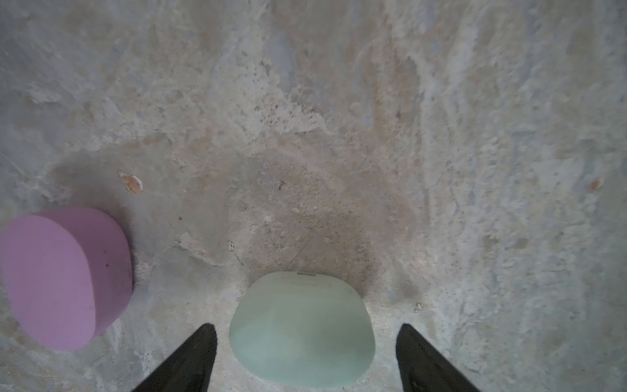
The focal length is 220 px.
Prompt: Need to align with the lilac charging case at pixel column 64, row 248: what's my horizontal and vertical correction?
Response: 97 mm to the left and 35 mm up.

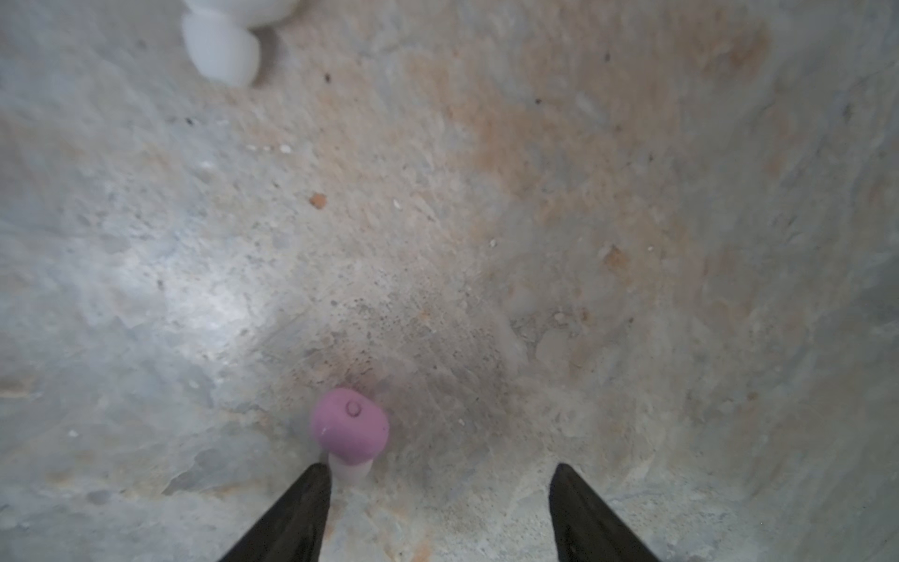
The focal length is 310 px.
Prompt: Need to align with the tiny lilac rounded earbud at pixel column 351, row 428: what's my horizontal and vertical correction?
Response: 24 mm to the left and 19 mm up.

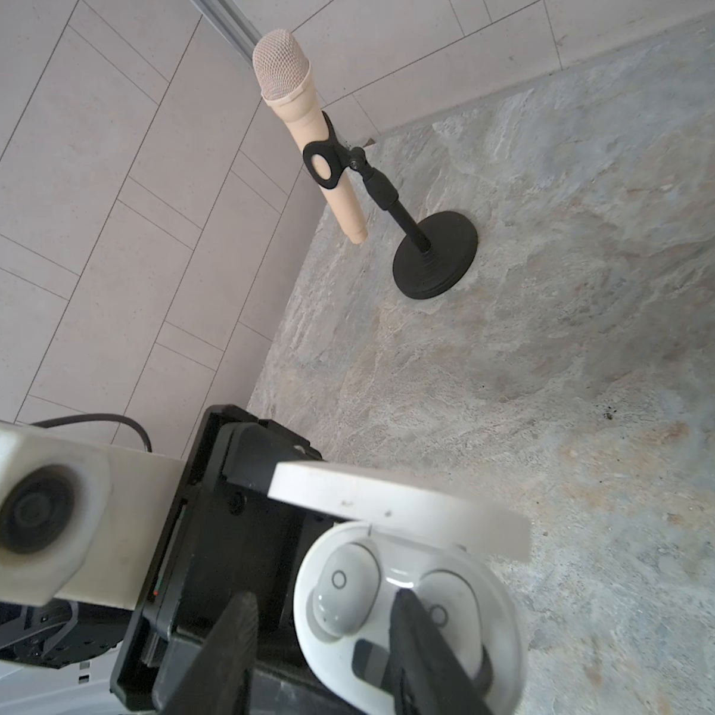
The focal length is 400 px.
Prompt: Need to align with the microphone at pixel column 283, row 70: what's my horizontal and vertical correction?
Response: 34 mm to the left and 155 mm up.

